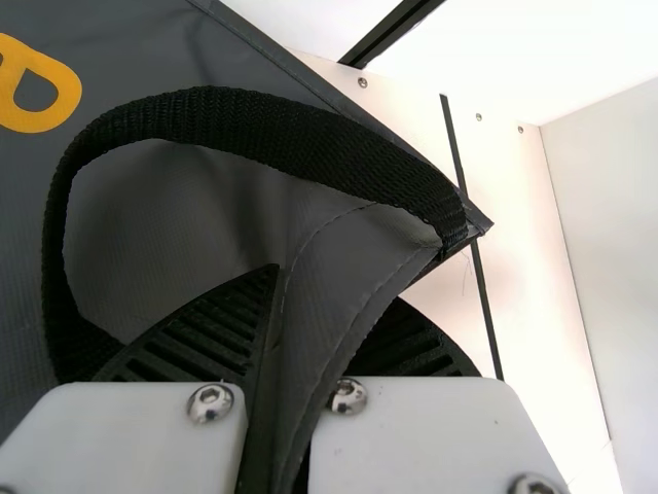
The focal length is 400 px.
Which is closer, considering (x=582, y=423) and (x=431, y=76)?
(x=431, y=76)

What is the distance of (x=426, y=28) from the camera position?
0.45 m

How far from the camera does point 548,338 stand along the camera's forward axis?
644 mm

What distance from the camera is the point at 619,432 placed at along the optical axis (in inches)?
27.35

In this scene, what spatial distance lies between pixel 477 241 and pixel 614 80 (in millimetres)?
348

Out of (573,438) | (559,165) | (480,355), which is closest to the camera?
(480,355)

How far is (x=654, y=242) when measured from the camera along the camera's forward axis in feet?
2.09

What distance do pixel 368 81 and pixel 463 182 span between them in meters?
0.20

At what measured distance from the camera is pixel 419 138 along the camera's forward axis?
0.55 m

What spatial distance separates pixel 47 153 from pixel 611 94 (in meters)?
0.80

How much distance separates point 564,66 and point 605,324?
44.5cm

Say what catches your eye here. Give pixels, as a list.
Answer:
- black handle [230,118]

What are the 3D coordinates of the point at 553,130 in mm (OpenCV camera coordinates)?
(427, -210, 756)

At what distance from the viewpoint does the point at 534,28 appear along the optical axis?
473 millimetres

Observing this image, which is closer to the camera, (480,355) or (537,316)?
(480,355)

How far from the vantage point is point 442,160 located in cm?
56.8

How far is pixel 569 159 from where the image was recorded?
0.74m

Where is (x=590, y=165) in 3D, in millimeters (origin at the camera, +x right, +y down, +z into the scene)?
(467, -135, 709)
